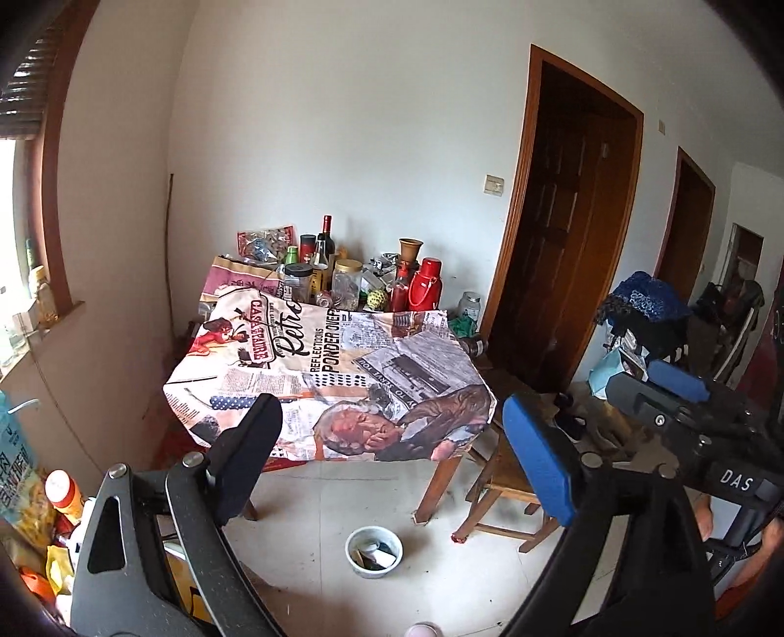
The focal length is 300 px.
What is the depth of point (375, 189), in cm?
111.2
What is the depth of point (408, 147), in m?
1.05
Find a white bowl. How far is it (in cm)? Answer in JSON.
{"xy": [363, 536], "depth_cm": 80.4}
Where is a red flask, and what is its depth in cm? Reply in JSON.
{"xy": [426, 284], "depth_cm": 95.1}
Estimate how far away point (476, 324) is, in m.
1.36
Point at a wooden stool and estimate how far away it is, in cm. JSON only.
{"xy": [502, 476], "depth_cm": 75.9}
